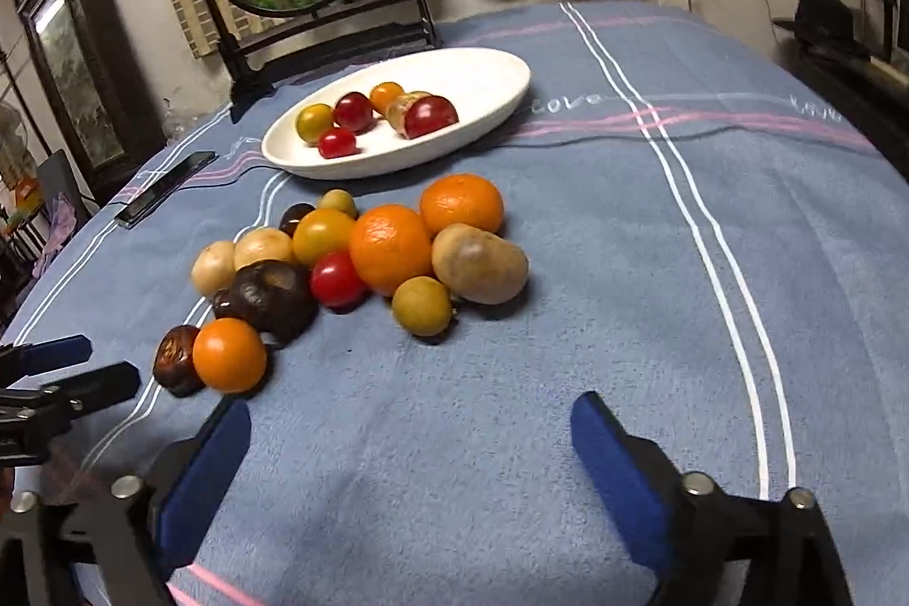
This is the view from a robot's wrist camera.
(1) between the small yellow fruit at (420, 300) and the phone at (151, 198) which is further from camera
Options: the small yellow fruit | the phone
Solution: the phone
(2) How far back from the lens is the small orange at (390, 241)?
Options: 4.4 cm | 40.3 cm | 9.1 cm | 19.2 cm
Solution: 19.2 cm
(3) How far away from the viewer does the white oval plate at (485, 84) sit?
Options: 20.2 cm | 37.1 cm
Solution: 37.1 cm
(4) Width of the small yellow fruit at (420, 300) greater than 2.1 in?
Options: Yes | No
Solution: No
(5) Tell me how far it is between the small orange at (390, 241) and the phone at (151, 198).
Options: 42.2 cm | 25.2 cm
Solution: 42.2 cm
